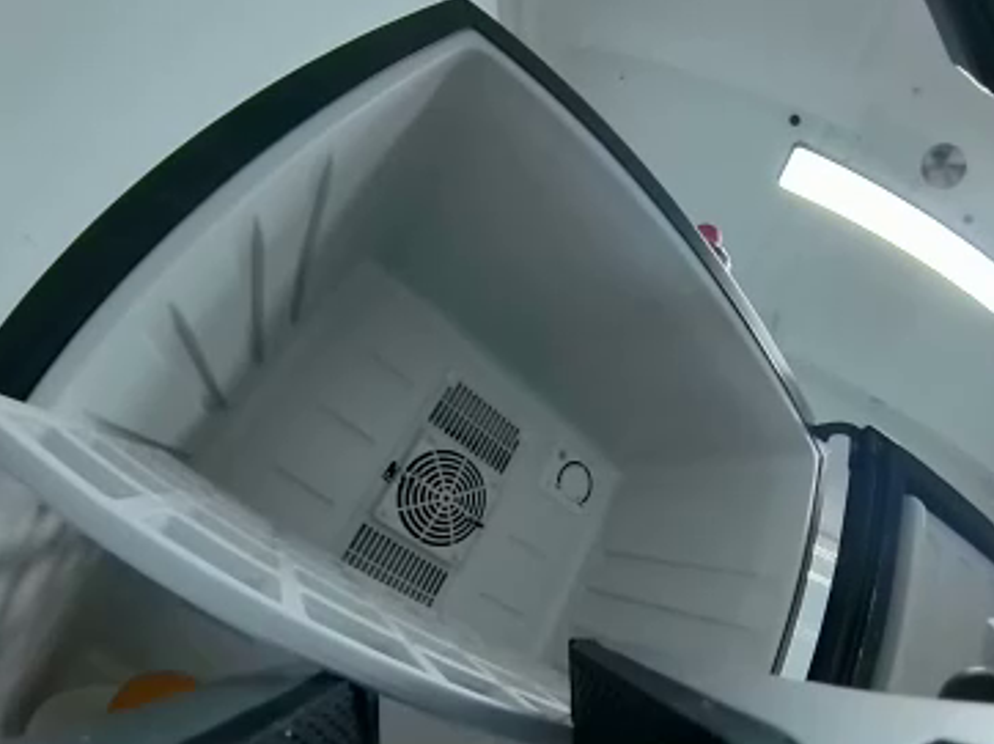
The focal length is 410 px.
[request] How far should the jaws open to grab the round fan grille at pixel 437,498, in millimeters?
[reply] 78 mm
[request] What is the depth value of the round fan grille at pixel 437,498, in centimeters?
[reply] 32.8 cm
